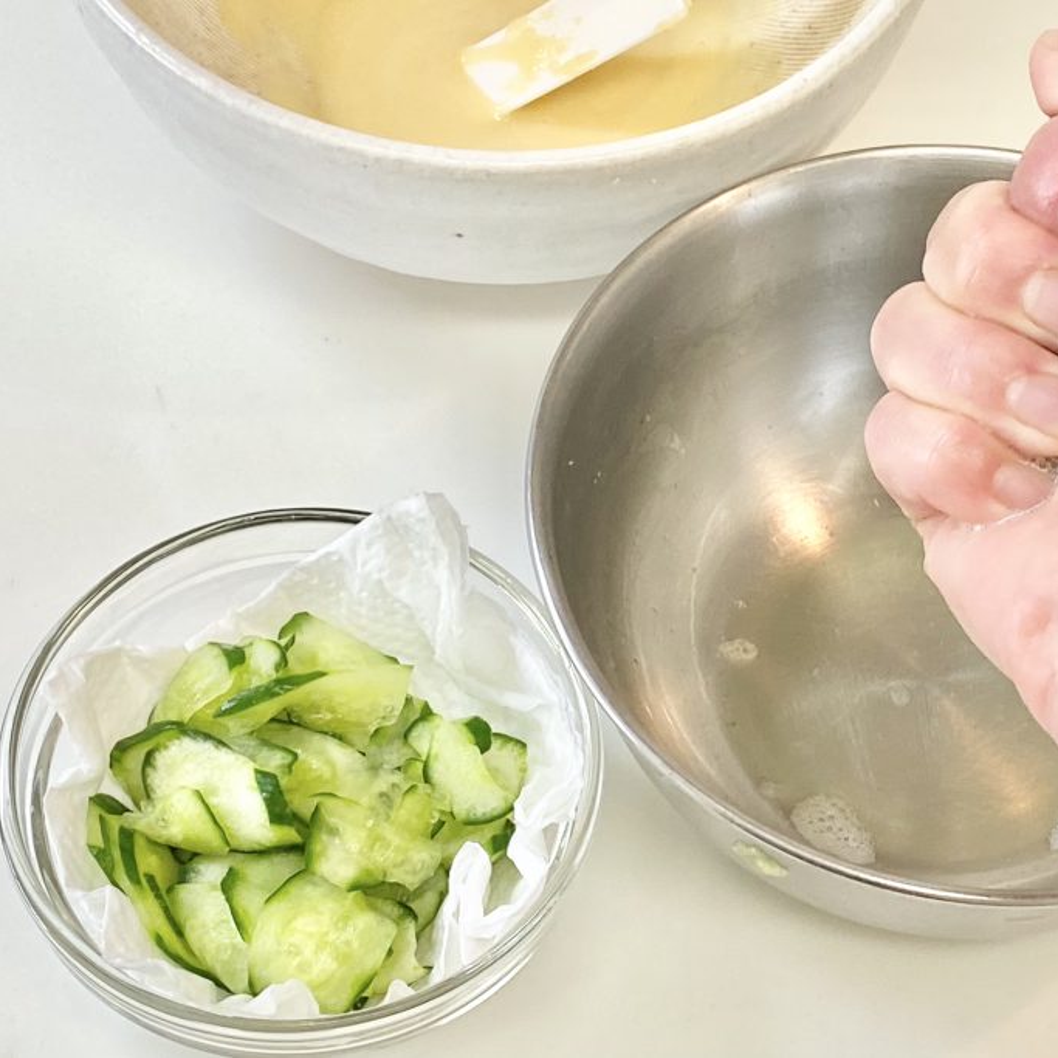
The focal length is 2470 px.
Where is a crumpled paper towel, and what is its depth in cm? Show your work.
Pixel: (451, 676)
Opposite edges: (51, 848), (552, 648)
Apparent size = √((552 − 51)² + (848 − 648)²) = 539 px
Real size ≈ 11.5 cm
Distance = focal length × real size ÷ apparent size = 2470 × 11.5 ÷ 539 = 52.7 cm
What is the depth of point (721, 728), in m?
0.569
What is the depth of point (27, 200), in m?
0.635
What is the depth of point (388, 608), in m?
0.534
